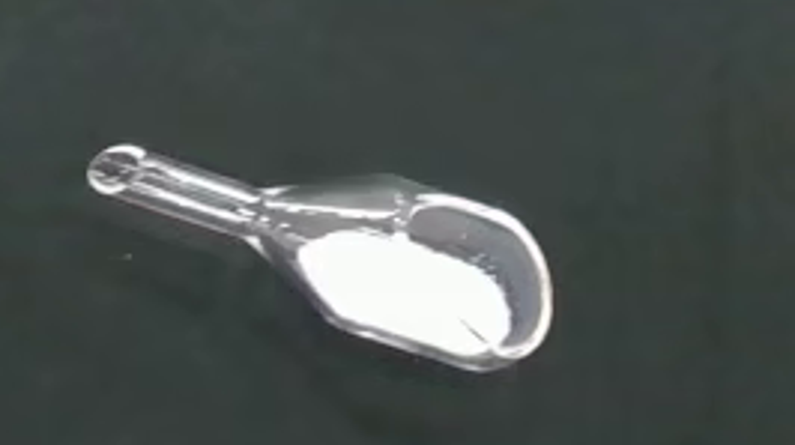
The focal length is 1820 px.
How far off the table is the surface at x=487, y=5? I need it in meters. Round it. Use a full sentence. The surface at x=487, y=5 is 0.00 m above the table.
